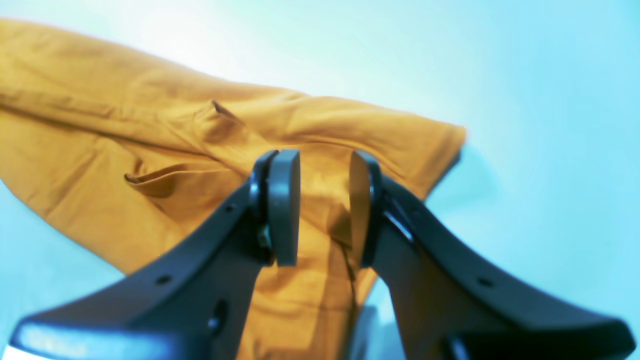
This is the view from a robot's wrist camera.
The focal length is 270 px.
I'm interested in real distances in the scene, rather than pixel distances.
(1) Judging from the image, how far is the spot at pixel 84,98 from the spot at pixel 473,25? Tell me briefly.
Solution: Roughly 341 mm in a straight line.
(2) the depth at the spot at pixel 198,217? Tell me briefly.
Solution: About 209 mm.
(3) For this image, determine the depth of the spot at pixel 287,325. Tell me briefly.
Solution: Approximately 194 mm.
